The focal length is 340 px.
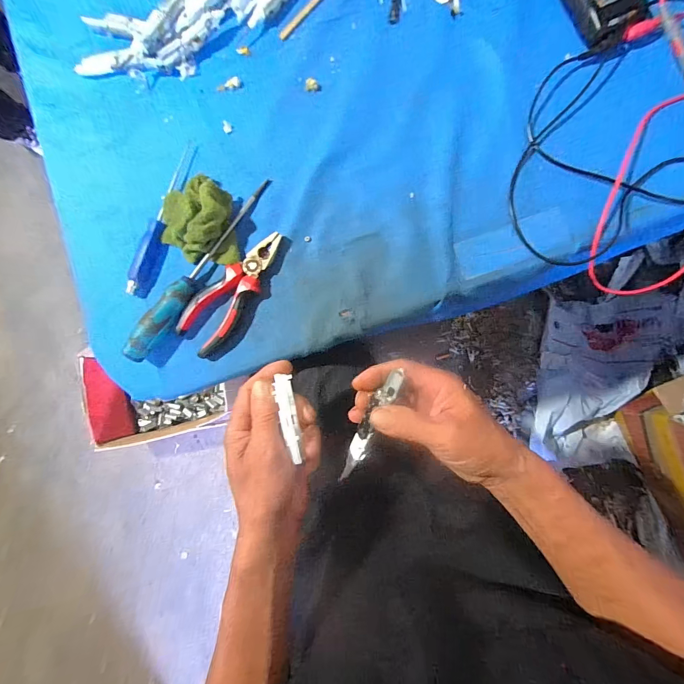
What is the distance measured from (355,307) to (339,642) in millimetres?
302

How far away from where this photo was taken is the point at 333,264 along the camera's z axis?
38.3 cm

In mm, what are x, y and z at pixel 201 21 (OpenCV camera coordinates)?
(-166, -378, 406)

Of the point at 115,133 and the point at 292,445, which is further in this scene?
the point at 115,133

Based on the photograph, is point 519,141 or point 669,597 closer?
point 669,597

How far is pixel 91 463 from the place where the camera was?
110.6 cm

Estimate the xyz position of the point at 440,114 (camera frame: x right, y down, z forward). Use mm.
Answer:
(109, -253, 382)

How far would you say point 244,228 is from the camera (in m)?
0.395

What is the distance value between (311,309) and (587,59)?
0.388 meters

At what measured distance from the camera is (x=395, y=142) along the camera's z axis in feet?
1.273

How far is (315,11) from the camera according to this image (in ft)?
1.331

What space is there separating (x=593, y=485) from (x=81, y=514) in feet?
5.120

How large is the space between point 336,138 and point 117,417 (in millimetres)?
961

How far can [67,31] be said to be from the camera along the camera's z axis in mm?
445

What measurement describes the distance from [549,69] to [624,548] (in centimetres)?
45.7

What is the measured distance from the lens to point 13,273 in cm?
121.8

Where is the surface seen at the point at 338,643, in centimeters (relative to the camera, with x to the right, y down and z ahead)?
(-0.3, 25.2, 28.7)

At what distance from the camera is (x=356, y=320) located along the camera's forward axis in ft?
1.218

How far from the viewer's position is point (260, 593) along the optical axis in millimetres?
280

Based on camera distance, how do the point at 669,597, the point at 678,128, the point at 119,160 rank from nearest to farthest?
the point at 669,597 < the point at 678,128 < the point at 119,160

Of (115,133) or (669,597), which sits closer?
(669,597)

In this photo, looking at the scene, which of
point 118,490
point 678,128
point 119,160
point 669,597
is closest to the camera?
point 669,597

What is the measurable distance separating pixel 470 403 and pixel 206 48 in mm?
507
